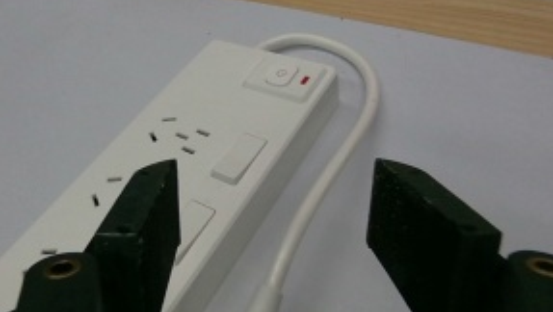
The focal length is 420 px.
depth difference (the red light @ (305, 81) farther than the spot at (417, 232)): 13.9 cm.
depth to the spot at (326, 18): 30.3 cm.
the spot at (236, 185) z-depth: 18.8 cm.
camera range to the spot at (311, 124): 21.9 cm.
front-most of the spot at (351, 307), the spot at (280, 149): The spot at (351, 307).
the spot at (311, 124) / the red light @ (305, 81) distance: 2.3 cm.
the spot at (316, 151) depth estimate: 22.8 cm.
